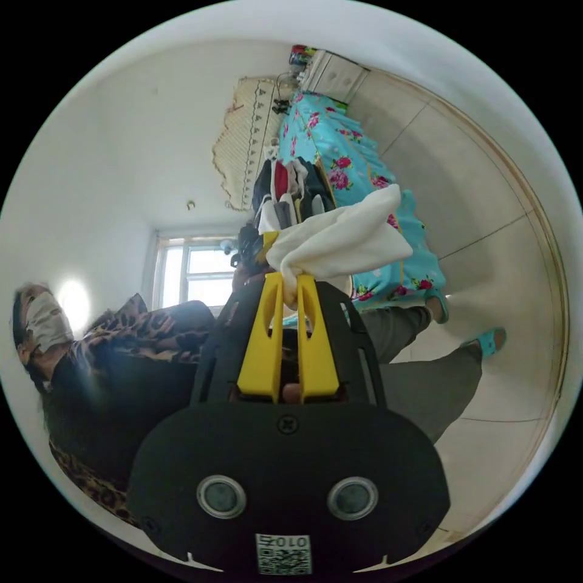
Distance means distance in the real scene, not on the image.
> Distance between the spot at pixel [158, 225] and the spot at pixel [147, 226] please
Close to 9.5 inches.
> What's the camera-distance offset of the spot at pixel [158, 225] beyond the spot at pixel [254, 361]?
It's 104.1 inches farther away.
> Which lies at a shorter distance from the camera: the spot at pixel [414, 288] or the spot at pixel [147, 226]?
The spot at pixel [414, 288] sits closer.
